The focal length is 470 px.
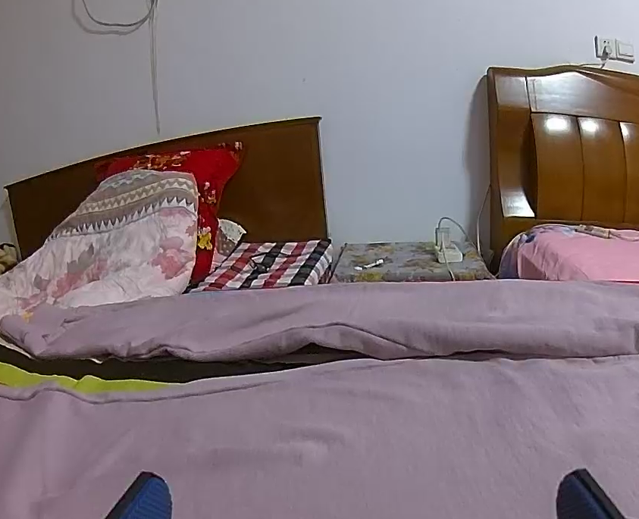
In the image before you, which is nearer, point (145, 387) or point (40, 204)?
point (145, 387)

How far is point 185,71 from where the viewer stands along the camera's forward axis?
164.9cm

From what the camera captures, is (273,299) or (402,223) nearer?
(273,299)

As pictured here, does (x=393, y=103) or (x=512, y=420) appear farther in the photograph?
(x=393, y=103)

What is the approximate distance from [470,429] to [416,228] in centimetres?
144.4

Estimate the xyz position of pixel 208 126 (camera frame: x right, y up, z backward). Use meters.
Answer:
(-0.420, 0.508, -1.687)

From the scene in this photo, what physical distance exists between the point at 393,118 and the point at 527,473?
1511 mm

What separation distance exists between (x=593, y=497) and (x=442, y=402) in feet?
0.797

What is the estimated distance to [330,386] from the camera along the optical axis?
35.2 centimetres

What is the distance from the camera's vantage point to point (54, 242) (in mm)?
1403

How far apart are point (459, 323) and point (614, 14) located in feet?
5.667

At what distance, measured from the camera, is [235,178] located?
5.530 ft

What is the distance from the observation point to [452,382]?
336 mm

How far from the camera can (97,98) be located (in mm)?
1708

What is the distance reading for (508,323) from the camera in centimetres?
38.6

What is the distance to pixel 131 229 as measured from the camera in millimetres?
1293

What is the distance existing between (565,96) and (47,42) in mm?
2080

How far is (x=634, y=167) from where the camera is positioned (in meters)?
1.340

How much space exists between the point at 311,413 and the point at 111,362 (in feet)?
0.821

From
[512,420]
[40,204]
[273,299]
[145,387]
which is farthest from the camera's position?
[40,204]

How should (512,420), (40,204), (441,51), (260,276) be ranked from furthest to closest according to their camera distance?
(40,204)
(441,51)
(260,276)
(512,420)

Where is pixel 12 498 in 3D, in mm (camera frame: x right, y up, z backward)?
(-221, -151, -243)

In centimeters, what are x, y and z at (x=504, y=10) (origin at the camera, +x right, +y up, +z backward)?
(63.0, 94.3, -144.4)
